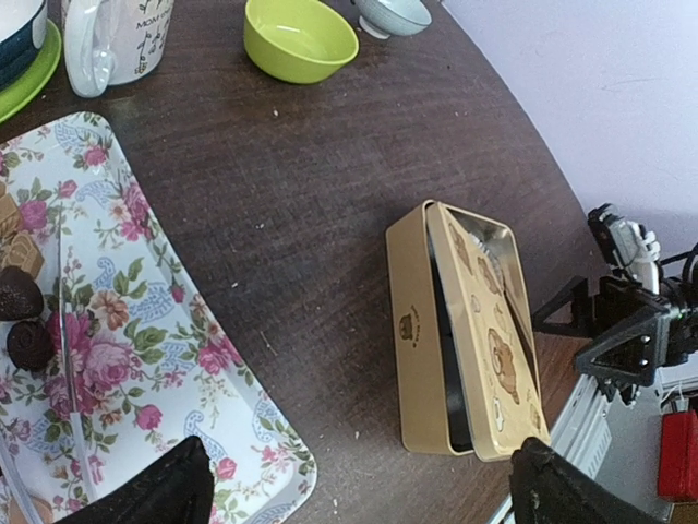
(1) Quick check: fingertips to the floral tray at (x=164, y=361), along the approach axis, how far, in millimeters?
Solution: 86mm
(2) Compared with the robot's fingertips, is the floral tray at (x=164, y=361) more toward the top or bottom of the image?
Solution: Top
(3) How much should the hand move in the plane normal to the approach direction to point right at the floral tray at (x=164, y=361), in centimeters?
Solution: Left: 11.5cm and down: 3.9cm
